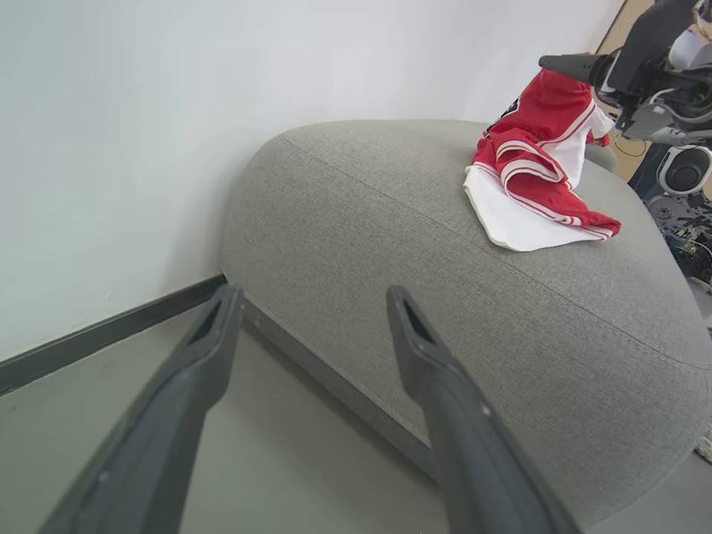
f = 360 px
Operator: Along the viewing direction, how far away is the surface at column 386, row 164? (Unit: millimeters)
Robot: 414
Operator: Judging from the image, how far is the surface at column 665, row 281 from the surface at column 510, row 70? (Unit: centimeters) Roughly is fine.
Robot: 101
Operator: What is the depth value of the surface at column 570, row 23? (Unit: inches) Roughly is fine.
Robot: 48
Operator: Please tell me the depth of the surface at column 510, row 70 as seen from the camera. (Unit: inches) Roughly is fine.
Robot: 46
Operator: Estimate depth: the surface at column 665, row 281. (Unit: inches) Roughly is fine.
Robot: 15
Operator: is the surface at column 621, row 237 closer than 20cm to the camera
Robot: no
